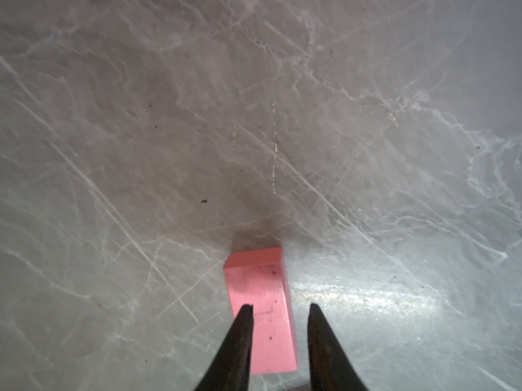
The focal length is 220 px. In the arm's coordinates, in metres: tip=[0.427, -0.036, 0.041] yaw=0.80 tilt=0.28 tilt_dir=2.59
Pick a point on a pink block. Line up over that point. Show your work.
Pink block: pixel (259, 297)
Where the gripper would land: (279, 296)
Error right in the image ≈ -0.010 m
Error up in the image ≈ 0.000 m
Image right, in the arm's axes = (cos(yaw), sin(yaw)) = (cos(0.80), sin(0.80)) = (0.697, 0.717)
Image up, in the arm's axes = (-sin(yaw), cos(yaw)) = (-0.717, 0.697)
Move = error right · image right + error up · image up = -0.010 · (0.697, 0.717) + 0.000 · (-0.717, 0.697) = (-0.007, -0.007) m
New position = tip + move = (0.427, -0.036) + (-0.007, -0.007) = (0.420, -0.043) m
Length of the move = √((-0.007)² + (-0.007)²) = 0.010 m
Lined up to begin with (within 0.02 m)? 0.010 < 0.02, so yes
